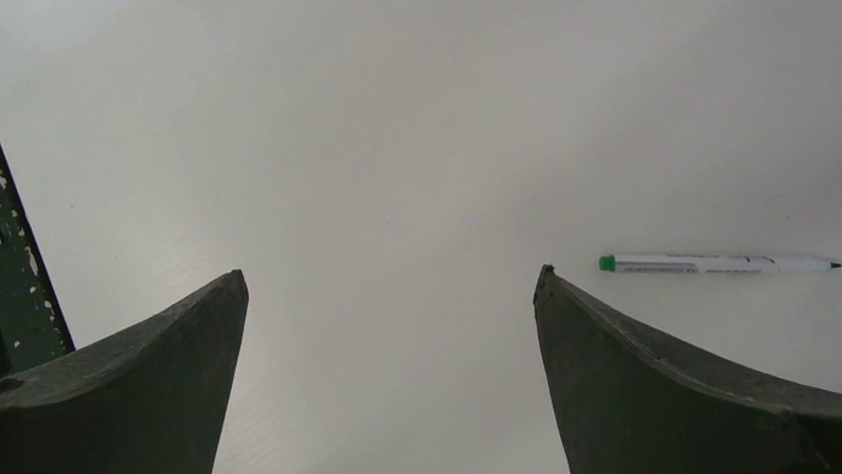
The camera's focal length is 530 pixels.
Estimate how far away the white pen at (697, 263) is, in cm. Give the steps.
Actual size: about 13.7 cm
Endpoints: (599, 263), (840, 263)
Size in the image = 840 - 599 = 241 px
Depth = focal length * actual size / size in the image = 530 * 13.7 / 241 = 30.1 cm
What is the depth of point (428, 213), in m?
0.35
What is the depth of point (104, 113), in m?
0.41
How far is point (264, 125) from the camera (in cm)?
38.5
